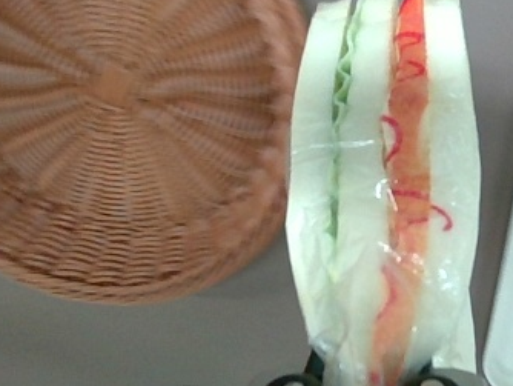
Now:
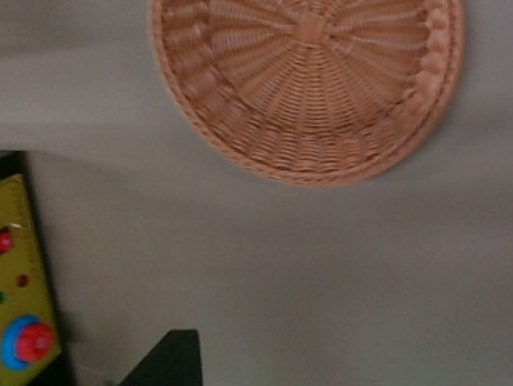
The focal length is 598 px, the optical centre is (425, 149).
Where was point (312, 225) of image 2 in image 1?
[85, 336]
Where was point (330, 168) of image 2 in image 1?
[108, 280]
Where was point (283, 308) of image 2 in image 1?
out of view
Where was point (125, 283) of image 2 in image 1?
out of view
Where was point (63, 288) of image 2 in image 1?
out of view
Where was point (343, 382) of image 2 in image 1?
out of view
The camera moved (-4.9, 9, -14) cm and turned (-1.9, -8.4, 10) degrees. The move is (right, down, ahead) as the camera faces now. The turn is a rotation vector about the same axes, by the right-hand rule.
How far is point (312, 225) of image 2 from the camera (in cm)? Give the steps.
In image 1: (85, 336)
Lens distortion: small
With the camera's turn undone = (85, 336) rotated by (1.9, 8.4, -10) degrees = (227, 348)
Parallax in y = 348 − 225 = 123 px
Pixels from centre = 348 − 149 = 199 px
Depth = (focal length × move down − pixels from centre × move ahead) / parallax = (598 × 9 − 199 × (-14)) / 123 = (5382 − (-2786)) / 123 = 8168 / 123 = 66.4 cm
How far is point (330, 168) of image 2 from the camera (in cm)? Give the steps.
In image 1: (108, 280)
Lens distortion: small
With the camera's turn undone = (108, 280) rotated by (1.9, 8.4, -10) degrees = (238, 294)
Parallax in y = 294 − 168 = 126 px
Pixels from centre = 294 − 149 = 145 px
Depth = (focal length × move down − pixels from centre × move ahead) / parallax = (598 × 9 − 145 × (-14)) / 126 = (5382 − (-2030)) / 126 = 7412 / 126 = 58.8 cm
